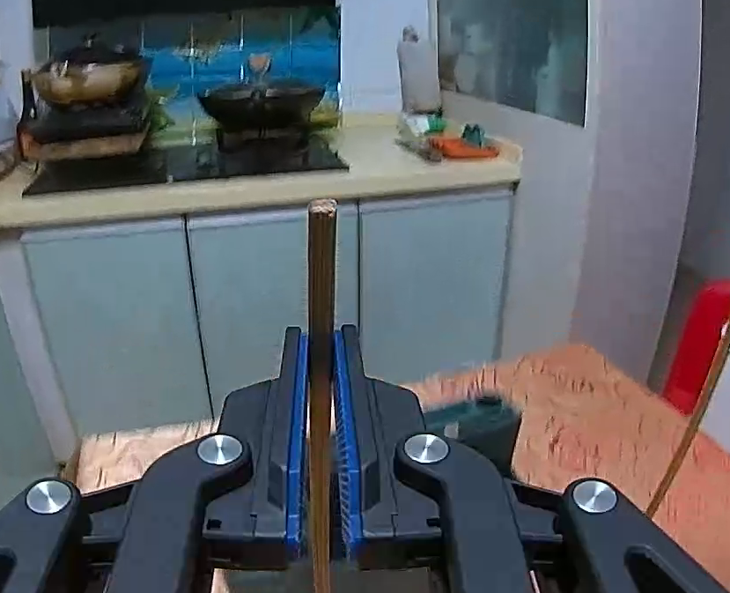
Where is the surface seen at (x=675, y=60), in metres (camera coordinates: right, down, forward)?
(0.647, -0.445, 0.896)

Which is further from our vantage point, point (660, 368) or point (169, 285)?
point (660, 368)

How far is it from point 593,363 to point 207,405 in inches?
36.16

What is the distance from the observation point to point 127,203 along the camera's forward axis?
100.9cm

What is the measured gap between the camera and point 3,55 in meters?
1.207

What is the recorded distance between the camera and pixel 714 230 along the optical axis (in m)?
2.074

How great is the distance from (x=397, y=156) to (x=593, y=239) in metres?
0.523

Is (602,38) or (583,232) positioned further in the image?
(583,232)

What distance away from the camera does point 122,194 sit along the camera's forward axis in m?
1.013

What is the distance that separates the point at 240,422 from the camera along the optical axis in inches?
3.69

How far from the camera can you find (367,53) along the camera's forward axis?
1526mm

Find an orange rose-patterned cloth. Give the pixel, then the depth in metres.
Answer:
(711, 509), 0.435 metres

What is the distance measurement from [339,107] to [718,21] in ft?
5.595

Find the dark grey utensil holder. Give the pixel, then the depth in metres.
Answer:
(477, 421), 0.355 metres

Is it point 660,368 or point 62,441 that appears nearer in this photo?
point 62,441

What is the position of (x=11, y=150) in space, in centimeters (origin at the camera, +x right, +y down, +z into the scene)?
(-93.8, -36.1, 118.1)

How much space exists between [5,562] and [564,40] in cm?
113.2

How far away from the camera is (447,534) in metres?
0.070

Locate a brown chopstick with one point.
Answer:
(320,421)

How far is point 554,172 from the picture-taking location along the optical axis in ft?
3.527
